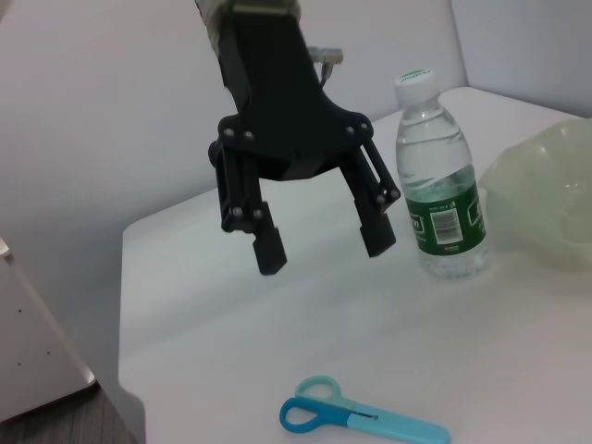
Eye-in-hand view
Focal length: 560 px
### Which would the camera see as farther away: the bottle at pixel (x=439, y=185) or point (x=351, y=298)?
point (x=351, y=298)

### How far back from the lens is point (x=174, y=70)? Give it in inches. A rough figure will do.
33 in

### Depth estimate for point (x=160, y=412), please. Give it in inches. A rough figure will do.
18 in

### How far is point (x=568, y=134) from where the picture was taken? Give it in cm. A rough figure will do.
54 cm

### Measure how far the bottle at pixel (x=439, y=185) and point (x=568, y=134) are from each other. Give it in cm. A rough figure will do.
18 cm

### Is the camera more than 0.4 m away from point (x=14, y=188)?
yes

